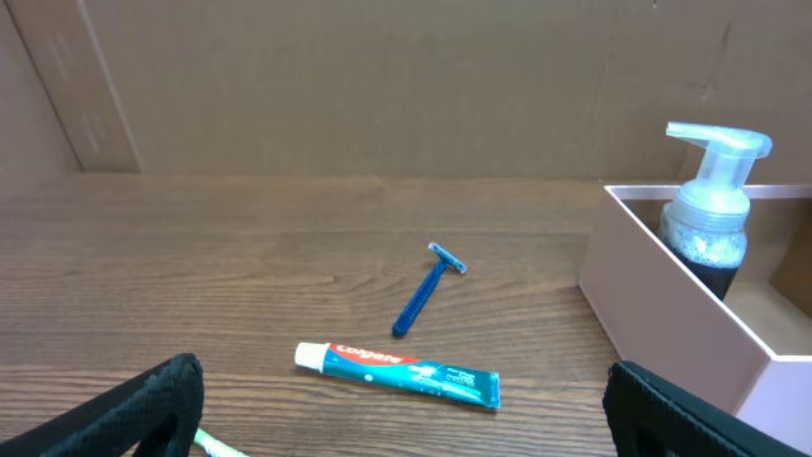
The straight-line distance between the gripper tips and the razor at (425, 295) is 26.9cm.
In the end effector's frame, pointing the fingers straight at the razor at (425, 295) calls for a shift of 1.6cm to the right and 13.9cm down.
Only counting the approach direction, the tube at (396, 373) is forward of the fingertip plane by 13.8cm.
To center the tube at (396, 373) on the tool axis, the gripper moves 0.7cm to the left and 13.9cm down.
